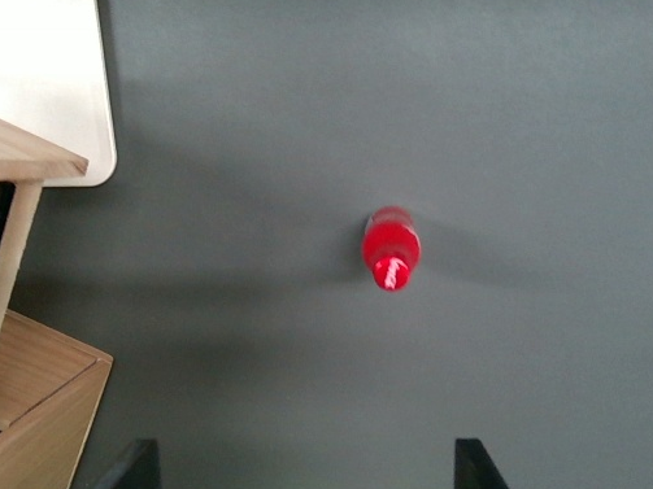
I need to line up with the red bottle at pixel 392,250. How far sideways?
5.5 centimeters to the right
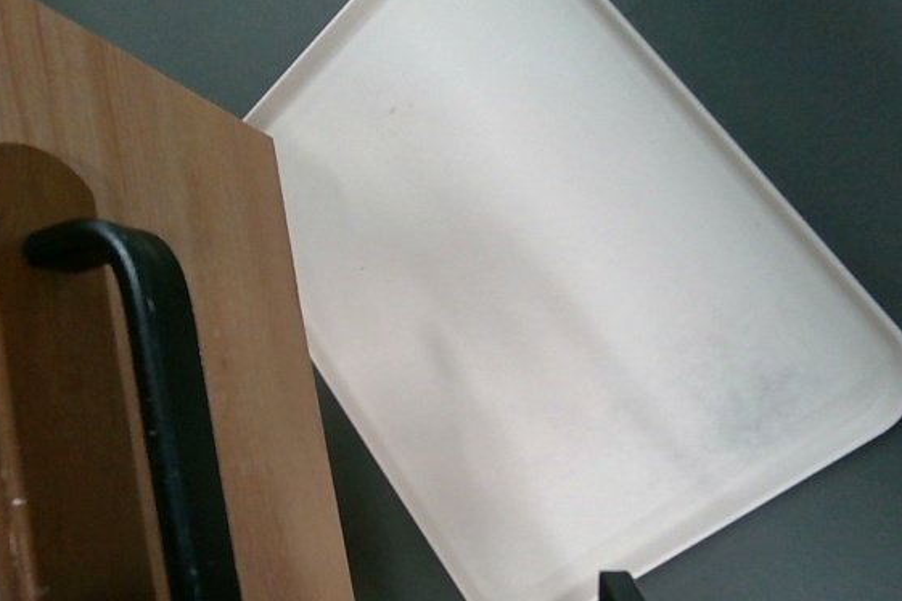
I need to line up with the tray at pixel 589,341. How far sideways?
8.9 centimeters to the right
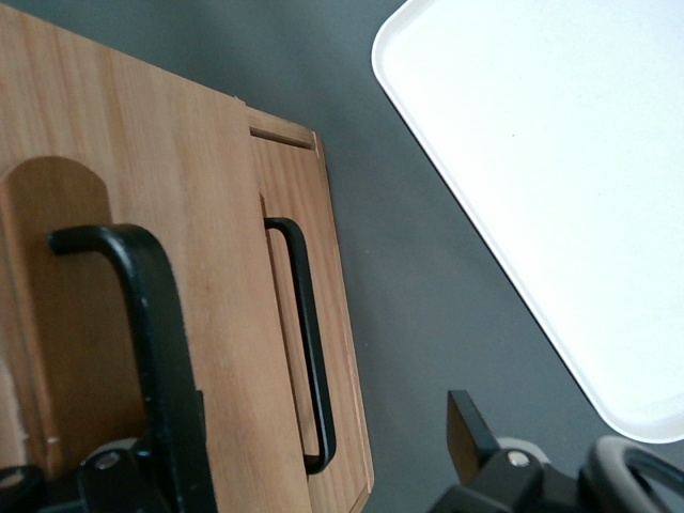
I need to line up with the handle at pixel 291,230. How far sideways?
2.6 centimeters to the left
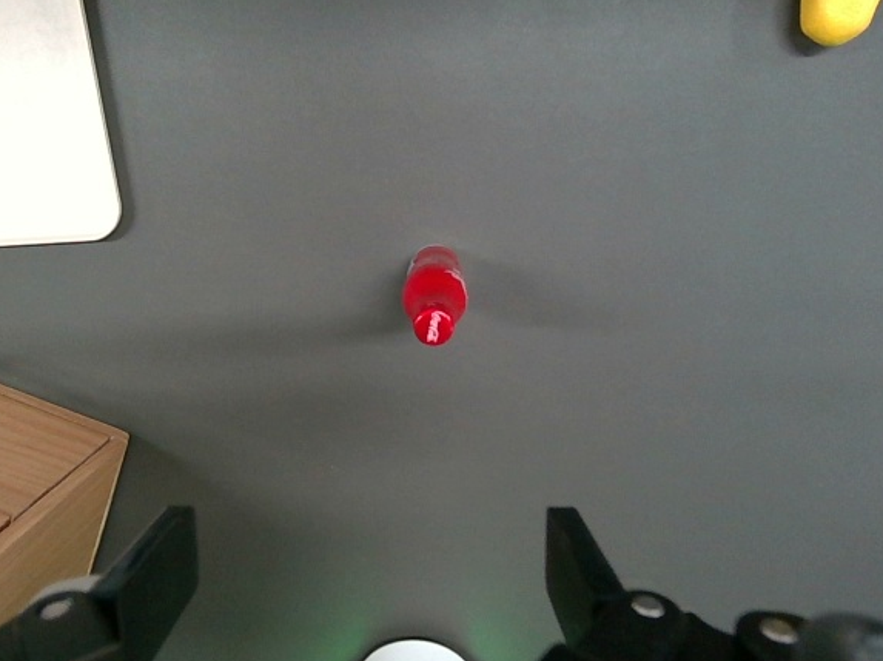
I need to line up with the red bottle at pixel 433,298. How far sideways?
3.1 centimeters to the right
